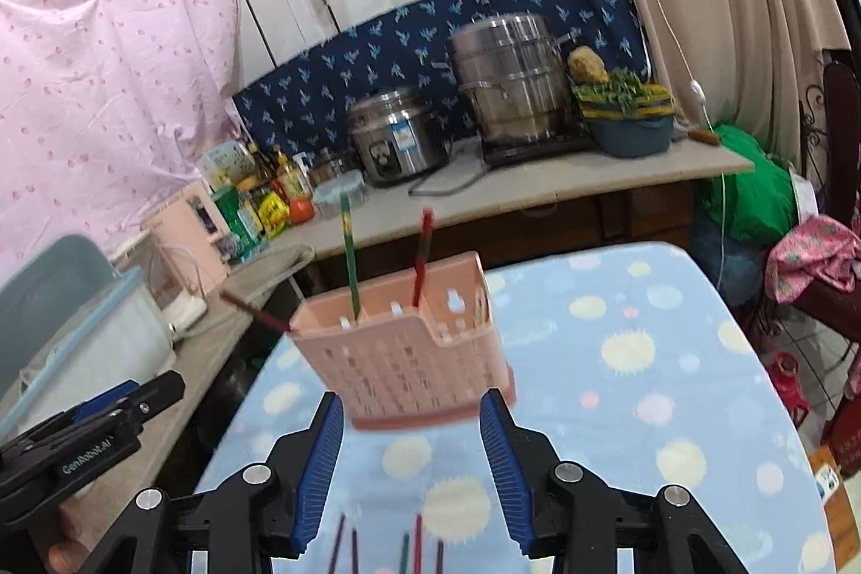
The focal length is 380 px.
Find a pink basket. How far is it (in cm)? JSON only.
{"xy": [400, 368], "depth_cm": 34.1}
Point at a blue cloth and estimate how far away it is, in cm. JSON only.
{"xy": [298, 107], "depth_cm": 119.0}
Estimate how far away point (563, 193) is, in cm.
66.7
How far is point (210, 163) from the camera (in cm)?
109.2
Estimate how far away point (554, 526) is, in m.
0.06
